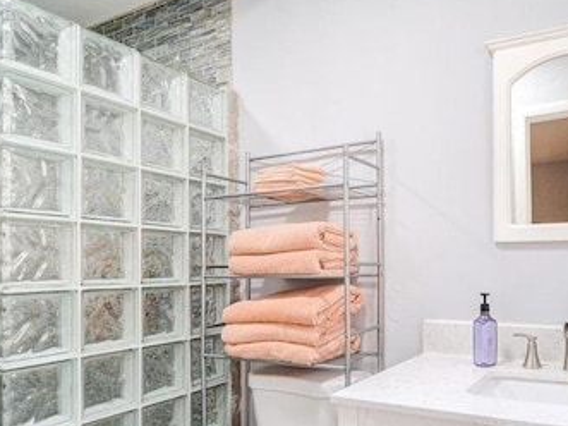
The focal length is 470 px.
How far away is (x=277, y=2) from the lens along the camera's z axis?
78.6 inches

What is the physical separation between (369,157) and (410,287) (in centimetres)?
49

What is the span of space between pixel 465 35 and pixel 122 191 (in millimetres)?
1217

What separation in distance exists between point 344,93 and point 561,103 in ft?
2.51

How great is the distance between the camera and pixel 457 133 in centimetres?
146

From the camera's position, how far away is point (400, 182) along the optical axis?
61.8 inches

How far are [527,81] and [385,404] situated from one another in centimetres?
103

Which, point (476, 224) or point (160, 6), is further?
point (160, 6)

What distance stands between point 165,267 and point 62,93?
0.61m

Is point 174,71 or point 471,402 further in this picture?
point 174,71

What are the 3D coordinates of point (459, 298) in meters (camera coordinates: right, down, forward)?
(0.57, 0.27, 1.41)

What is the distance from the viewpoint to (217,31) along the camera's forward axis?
219 cm

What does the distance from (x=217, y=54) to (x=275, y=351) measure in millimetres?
1340

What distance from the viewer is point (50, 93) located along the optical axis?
1528mm

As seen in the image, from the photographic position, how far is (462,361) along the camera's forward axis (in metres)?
1.31

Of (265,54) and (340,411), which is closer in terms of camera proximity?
(340,411)

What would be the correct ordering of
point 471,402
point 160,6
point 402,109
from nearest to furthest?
point 471,402 → point 402,109 → point 160,6

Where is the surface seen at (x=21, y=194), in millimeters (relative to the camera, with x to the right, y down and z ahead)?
(-661, -36, 1425)

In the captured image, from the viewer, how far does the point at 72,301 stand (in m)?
1.50

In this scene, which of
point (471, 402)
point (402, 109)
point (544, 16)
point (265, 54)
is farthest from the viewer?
point (265, 54)

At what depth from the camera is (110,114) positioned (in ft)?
5.47

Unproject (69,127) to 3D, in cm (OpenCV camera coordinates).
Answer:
(-58, -23, 153)

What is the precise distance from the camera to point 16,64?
1426 millimetres
